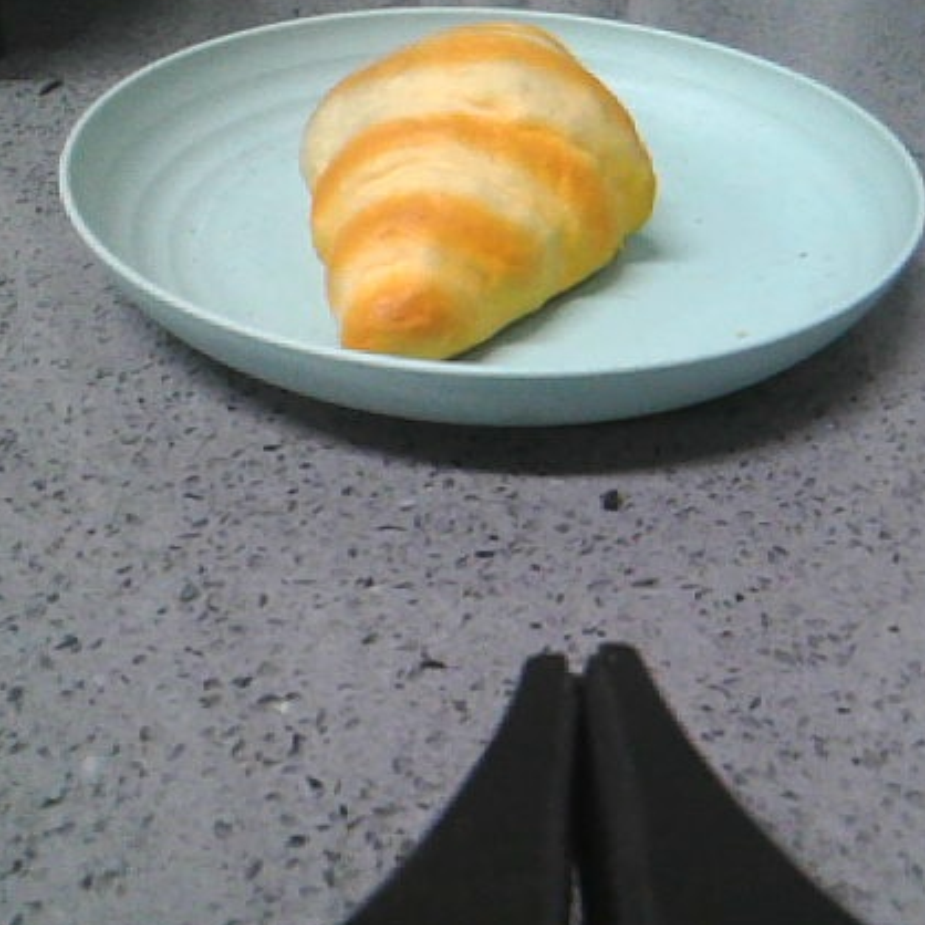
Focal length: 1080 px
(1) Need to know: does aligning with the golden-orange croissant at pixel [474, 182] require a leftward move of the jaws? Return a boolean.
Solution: true
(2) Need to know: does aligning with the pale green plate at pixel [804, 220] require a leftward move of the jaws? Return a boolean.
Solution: false
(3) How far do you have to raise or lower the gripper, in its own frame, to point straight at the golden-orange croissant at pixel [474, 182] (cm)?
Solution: 4.1 cm up
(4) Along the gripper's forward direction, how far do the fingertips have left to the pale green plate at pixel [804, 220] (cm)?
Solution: 19.5 cm
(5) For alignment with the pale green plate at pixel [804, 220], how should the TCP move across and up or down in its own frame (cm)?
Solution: 6.0 cm right, 2.3 cm up
